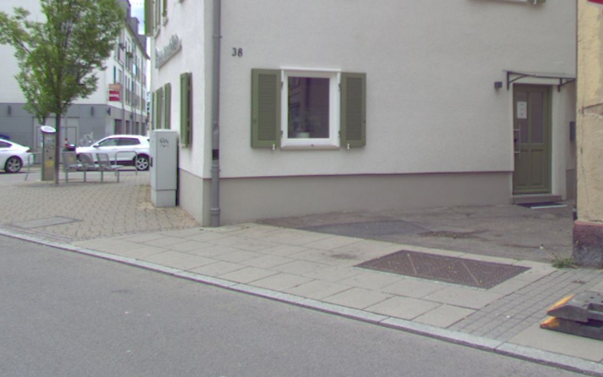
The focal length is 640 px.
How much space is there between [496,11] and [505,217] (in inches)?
140

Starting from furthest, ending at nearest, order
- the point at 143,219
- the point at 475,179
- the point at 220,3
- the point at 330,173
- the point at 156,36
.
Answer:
1. the point at 156,36
2. the point at 143,219
3. the point at 475,179
4. the point at 330,173
5. the point at 220,3

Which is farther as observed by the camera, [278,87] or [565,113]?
[565,113]

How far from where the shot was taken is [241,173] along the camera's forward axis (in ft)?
32.2

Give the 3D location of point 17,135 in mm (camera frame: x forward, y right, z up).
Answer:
(40689, -16949, 3255)

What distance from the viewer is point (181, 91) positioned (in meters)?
11.0

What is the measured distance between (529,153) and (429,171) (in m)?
2.22

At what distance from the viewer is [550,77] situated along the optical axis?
37.7ft

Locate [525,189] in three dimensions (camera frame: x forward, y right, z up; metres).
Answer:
(11.63, 4.15, -0.03)

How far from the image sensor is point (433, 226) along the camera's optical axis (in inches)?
388

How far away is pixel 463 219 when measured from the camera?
1054 cm

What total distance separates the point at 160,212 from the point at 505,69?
6830mm

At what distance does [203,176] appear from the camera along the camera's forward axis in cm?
979

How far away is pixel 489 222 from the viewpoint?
33.5 ft

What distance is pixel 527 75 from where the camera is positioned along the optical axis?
37.3ft

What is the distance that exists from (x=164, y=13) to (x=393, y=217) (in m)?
7.13

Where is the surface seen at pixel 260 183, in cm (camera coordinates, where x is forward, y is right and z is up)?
(993, -60, 8)

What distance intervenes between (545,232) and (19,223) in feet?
30.5

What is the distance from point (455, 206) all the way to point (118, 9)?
42.1 ft

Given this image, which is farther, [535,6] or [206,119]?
[535,6]

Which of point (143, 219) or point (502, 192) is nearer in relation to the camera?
point (502, 192)

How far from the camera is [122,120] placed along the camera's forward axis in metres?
51.8

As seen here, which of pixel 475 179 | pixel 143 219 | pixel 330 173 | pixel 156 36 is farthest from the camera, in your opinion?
pixel 156 36
